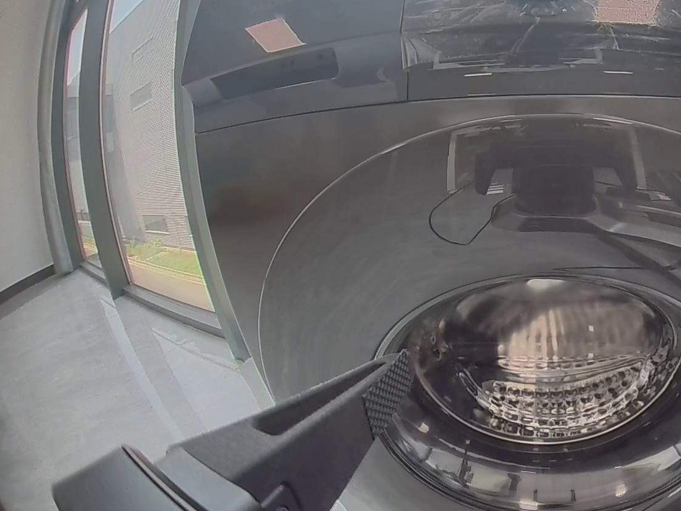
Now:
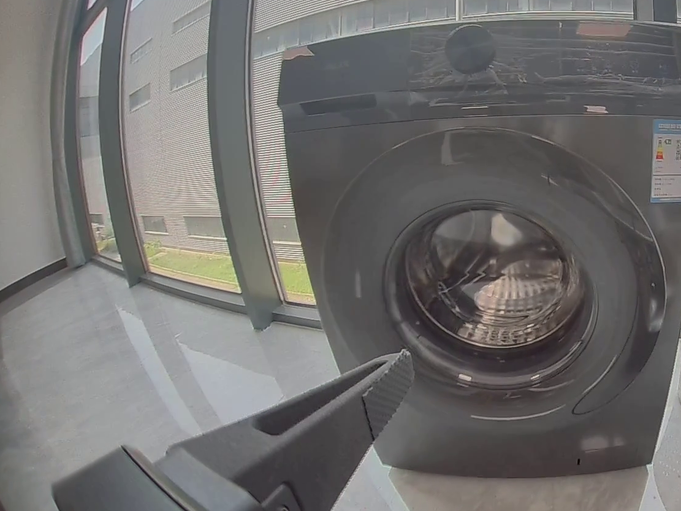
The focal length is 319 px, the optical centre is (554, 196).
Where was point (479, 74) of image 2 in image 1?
[560, 4]
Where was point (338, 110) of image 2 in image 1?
[276, 81]
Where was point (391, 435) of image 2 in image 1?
out of view
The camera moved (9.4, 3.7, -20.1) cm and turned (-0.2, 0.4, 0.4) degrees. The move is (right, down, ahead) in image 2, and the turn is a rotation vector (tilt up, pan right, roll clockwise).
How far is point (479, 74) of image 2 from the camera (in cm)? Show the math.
Match in image 1: (560, 4)
Lens distortion: too large to triangulate
Depth by eye ~ 36.6 cm
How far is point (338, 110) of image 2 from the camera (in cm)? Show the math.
Match in image 1: (276, 81)
Lens distortion: too large to triangulate
Depth by eye ~ 36.8 cm
